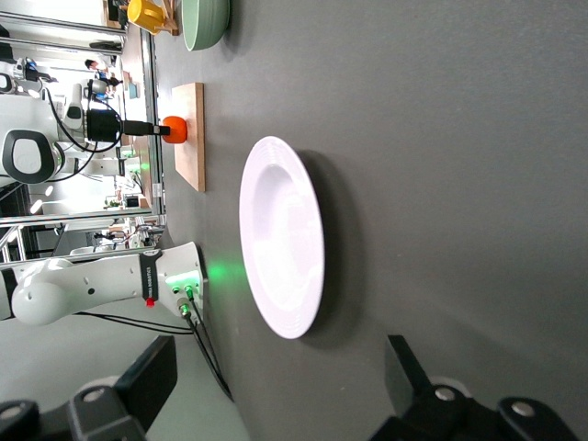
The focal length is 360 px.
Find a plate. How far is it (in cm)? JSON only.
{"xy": [280, 237], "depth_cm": 43.4}
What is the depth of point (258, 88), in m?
0.48
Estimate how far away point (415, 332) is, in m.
0.26
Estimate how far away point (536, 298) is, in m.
0.18
